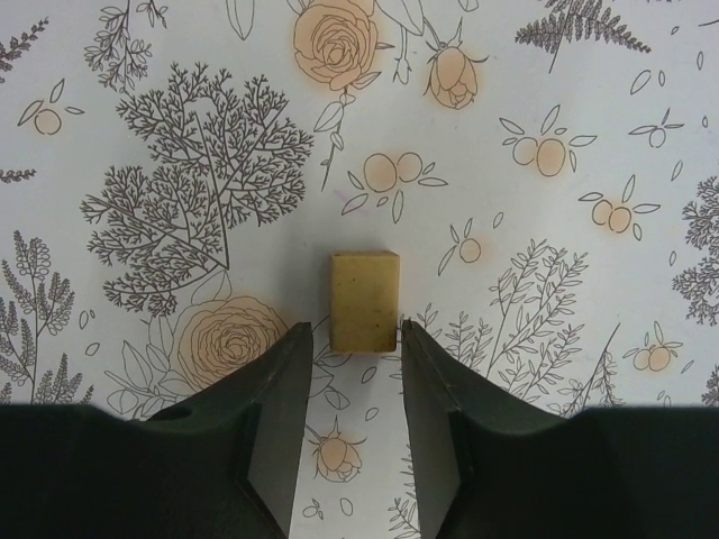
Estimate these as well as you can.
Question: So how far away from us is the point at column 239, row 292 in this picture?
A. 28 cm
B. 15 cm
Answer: B

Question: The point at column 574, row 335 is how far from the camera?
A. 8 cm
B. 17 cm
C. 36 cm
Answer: B

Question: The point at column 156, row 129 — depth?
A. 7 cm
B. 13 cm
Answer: B

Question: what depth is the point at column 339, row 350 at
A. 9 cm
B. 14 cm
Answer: B

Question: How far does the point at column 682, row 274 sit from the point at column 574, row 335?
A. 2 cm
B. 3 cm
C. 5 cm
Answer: C

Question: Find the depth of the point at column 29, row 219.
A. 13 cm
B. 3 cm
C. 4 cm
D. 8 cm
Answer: A

